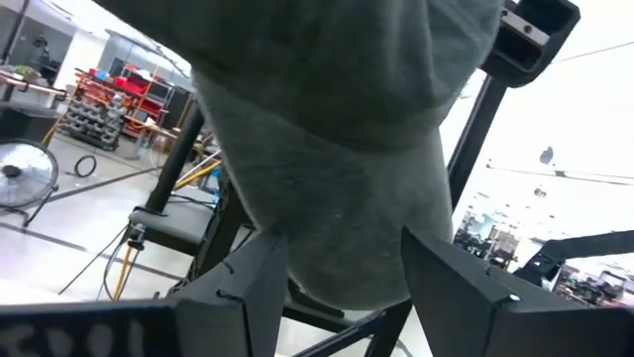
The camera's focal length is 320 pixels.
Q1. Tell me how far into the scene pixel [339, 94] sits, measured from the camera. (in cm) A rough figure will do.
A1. 10

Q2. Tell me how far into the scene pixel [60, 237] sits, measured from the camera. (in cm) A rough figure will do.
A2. 227

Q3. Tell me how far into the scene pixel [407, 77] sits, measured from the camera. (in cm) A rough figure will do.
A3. 10

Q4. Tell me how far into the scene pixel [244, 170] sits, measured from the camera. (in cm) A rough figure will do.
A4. 11

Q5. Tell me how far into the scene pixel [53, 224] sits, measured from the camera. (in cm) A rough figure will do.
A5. 239

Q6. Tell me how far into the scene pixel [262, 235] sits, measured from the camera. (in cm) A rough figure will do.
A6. 9

